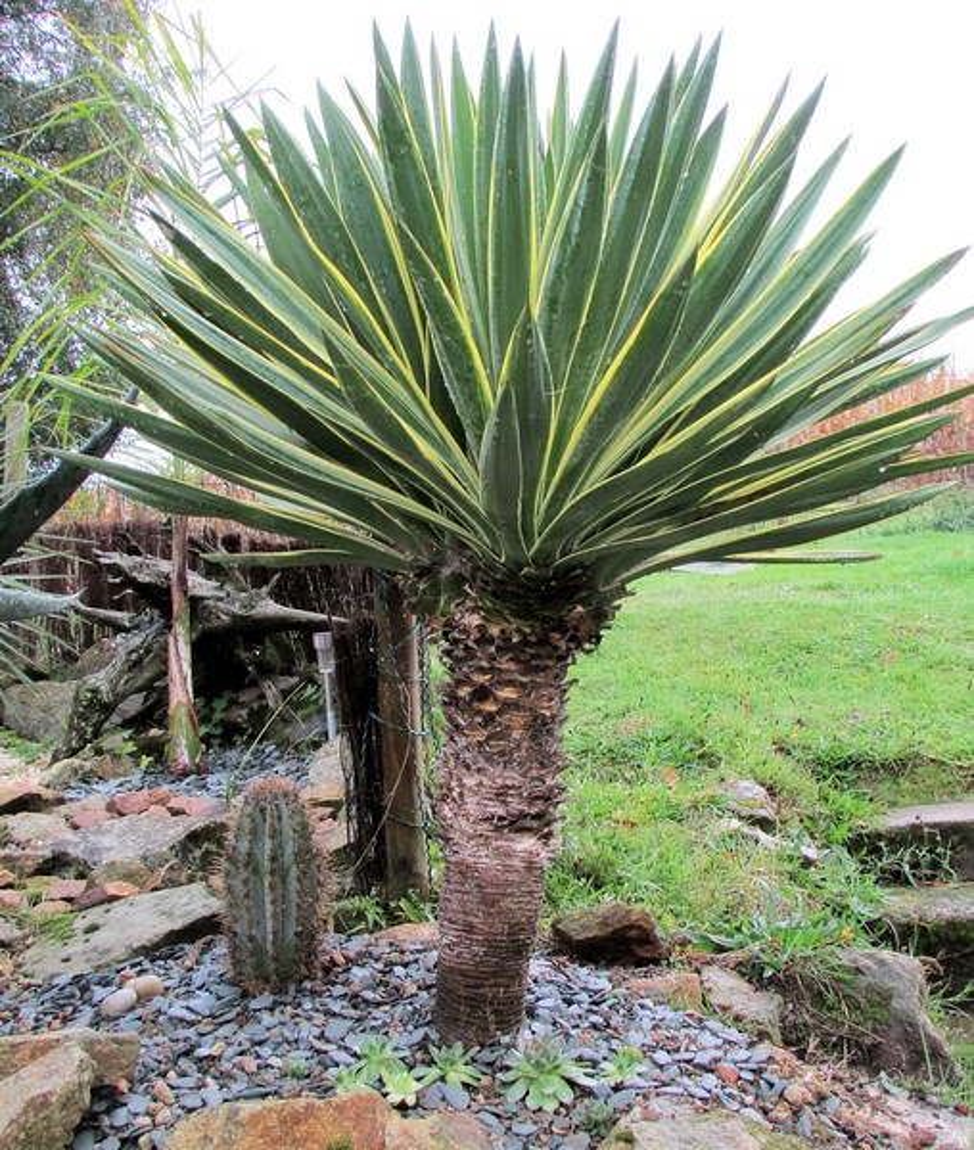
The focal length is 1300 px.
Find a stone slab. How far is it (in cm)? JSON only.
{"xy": [127, 930], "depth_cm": 191.3}
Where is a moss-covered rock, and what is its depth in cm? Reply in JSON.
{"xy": [867, 1012], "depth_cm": 201.9}
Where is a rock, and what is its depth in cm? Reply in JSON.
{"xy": [323, 1126], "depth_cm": 130.8}
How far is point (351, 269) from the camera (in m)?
1.408
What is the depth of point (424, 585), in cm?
150.4
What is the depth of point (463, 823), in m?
1.460
